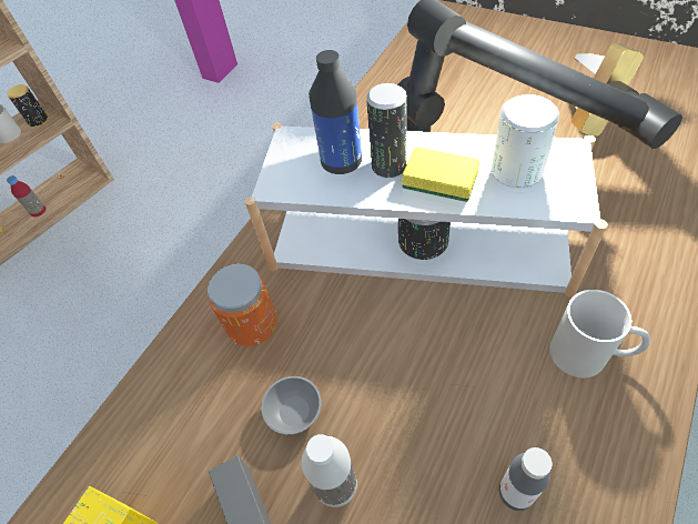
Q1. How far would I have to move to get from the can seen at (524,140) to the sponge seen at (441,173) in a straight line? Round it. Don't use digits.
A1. five inches

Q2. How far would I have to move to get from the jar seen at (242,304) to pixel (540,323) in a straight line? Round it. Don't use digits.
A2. eighteen inches

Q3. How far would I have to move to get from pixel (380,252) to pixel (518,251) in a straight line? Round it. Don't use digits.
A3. nine inches

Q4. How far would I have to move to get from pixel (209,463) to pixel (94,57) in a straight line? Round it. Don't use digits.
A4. ninety-four inches

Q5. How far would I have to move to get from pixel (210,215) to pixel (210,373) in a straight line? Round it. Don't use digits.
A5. forty-four inches

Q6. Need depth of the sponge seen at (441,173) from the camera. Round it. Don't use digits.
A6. thirty inches

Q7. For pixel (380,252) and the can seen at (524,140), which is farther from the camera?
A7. pixel (380,252)

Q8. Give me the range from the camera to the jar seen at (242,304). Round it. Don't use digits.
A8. thirty inches

